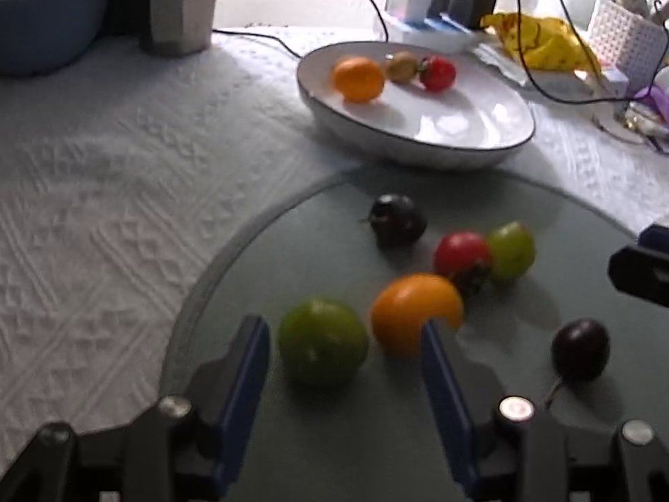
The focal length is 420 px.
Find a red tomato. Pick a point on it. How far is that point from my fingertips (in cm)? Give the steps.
Where the fingertips would meet: at (338, 332), depth ≈ 13.1 cm
Red tomato: at (463, 259), depth ≈ 17.8 cm
Ahead = object depth - fingertip depth = 17.8 - 13.1 = 4.7 cm
Right of the fingertips ≈ 5.5 cm
Down from the fingertips ≈ -1.9 cm
Distance = √(ahead² + right² + down²) = √(4.7² + 5.5² + (-1.9)²) = 7.5 cm
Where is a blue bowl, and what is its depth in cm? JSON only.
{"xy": [21, 36], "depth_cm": 24.1}
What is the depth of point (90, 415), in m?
0.124
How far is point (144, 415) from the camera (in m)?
0.072
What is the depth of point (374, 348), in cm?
16.5
